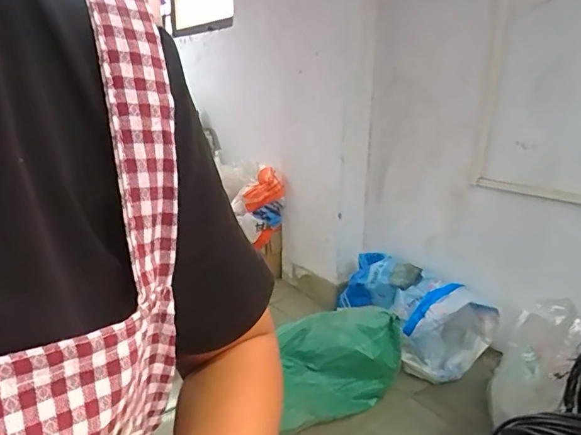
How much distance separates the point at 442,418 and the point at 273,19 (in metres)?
1.73

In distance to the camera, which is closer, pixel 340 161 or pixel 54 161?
pixel 54 161

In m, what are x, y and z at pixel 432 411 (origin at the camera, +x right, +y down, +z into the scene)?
(0.441, 0.604, 1.374)

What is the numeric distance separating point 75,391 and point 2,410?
2.4 cm

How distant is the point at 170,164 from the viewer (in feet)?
0.68

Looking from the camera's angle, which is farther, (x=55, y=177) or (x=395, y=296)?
(x=395, y=296)

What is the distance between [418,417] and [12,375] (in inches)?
56.19

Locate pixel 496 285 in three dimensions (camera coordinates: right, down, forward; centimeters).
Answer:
(74.9, 24.8, 160.1)

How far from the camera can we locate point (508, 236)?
1.46 m

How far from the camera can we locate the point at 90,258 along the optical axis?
0.617 ft

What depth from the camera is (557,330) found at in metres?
1.07

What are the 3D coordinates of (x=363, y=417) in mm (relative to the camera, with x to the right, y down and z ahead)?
(227, 620, 1369)

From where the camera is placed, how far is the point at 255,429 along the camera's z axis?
0.28 metres

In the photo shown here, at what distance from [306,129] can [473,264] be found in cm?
89.6

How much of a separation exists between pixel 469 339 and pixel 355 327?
0.46 meters

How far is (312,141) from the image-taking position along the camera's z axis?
6.446 ft

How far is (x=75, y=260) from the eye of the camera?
183 millimetres

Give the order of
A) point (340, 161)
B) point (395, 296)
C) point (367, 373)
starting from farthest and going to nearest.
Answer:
point (340, 161) → point (395, 296) → point (367, 373)

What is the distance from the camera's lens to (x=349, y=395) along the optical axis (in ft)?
4.44

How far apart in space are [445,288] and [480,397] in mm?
355

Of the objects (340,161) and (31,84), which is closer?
(31,84)

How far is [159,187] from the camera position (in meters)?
0.21

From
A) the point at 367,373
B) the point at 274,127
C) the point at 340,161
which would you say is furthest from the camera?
the point at 274,127
